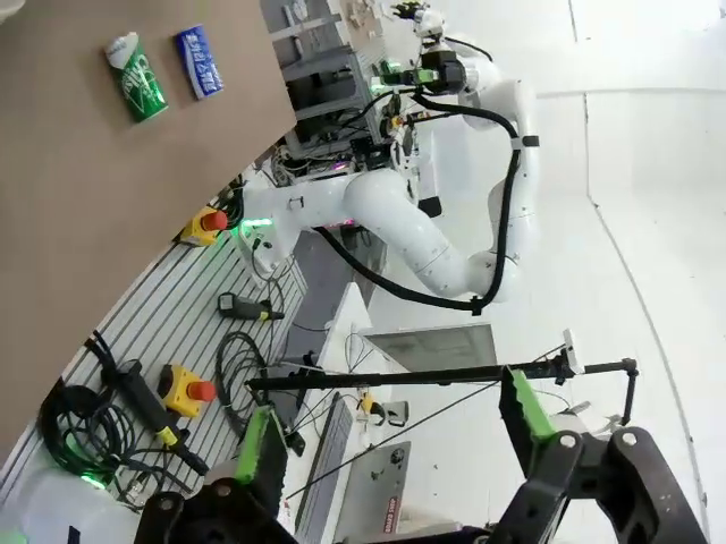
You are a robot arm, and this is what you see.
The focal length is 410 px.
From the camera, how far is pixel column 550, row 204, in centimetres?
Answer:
435.3 cm.
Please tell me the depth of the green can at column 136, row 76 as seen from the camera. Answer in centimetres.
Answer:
44.9 cm.
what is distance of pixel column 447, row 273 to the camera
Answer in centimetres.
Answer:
88.5 cm.
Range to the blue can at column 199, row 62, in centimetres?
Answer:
58.5 cm.
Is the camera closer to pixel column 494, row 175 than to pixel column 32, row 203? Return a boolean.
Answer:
False
